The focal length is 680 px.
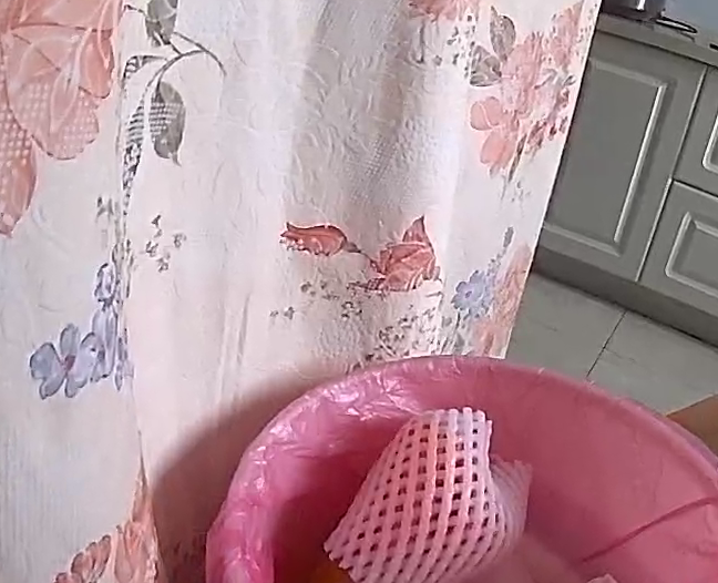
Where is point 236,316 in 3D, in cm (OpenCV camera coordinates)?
(-5.5, 1.0, 30.7)

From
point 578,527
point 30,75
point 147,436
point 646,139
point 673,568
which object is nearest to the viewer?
point 30,75

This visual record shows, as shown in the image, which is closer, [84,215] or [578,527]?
[84,215]

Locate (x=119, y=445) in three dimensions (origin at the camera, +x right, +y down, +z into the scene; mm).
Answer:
(-75, 44, 198)

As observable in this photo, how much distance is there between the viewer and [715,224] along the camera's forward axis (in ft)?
5.249

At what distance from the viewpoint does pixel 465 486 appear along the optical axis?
0.317 metres

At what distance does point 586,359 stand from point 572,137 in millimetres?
604

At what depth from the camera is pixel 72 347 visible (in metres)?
0.169

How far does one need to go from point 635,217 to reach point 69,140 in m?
1.773

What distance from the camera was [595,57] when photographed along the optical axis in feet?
5.353

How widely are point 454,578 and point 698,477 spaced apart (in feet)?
0.438

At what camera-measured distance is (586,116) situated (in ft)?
5.585

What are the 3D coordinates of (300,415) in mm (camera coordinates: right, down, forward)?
(-27, 56, 313)

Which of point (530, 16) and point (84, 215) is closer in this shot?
point (84, 215)

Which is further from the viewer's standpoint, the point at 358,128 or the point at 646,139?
the point at 646,139

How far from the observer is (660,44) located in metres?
1.525

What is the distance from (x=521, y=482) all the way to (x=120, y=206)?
0.845 ft

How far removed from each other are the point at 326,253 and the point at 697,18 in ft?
6.780

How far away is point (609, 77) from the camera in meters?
1.630

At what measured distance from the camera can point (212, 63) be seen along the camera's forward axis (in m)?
0.242

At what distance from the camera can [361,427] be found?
0.345 meters

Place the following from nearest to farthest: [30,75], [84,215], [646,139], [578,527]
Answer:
[30,75], [84,215], [578,527], [646,139]

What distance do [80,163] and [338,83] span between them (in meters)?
0.155
